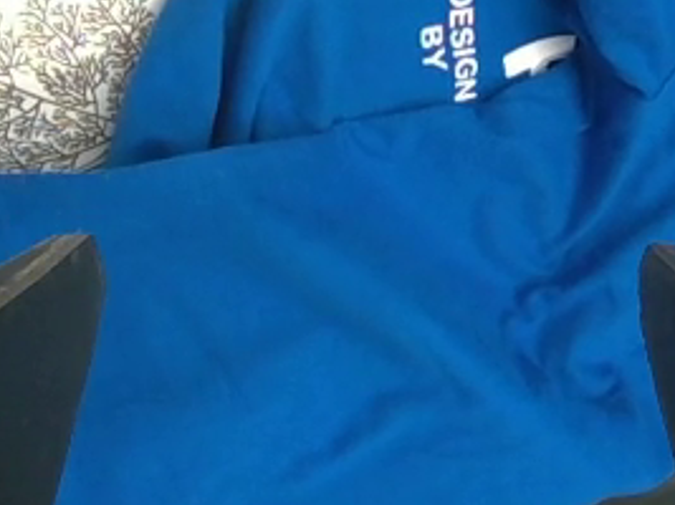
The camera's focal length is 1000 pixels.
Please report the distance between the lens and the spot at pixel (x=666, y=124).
326 millimetres
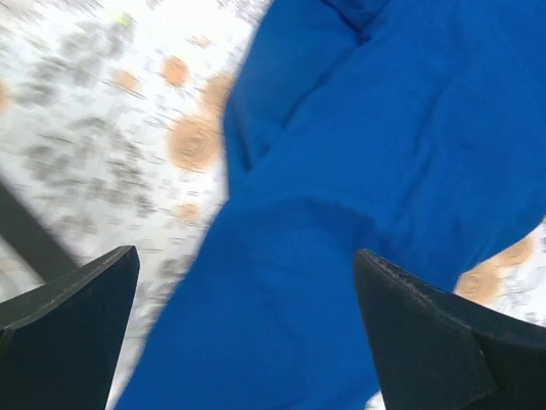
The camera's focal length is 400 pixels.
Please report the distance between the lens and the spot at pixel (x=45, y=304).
87 millimetres
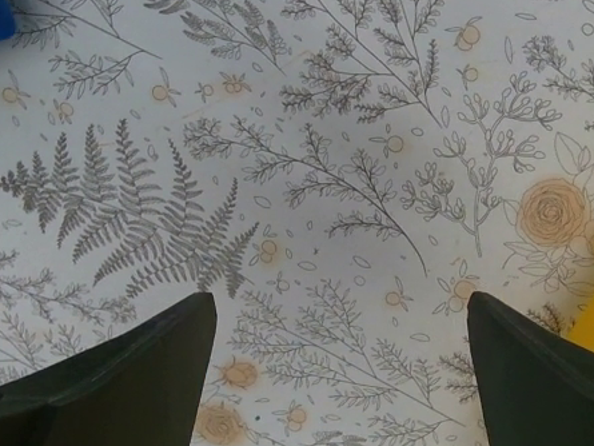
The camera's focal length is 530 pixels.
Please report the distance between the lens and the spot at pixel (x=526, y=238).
288 millimetres
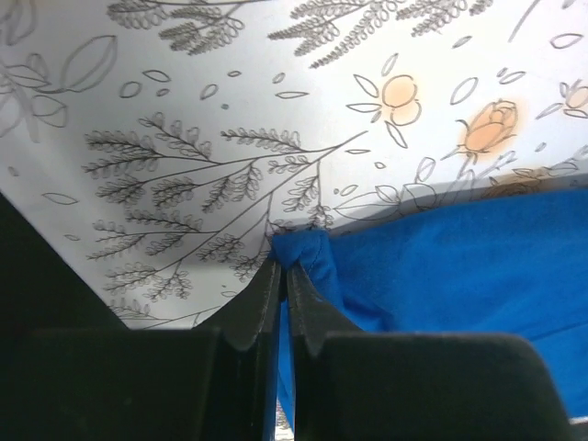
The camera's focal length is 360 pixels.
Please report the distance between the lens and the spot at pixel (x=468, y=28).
100 millimetres
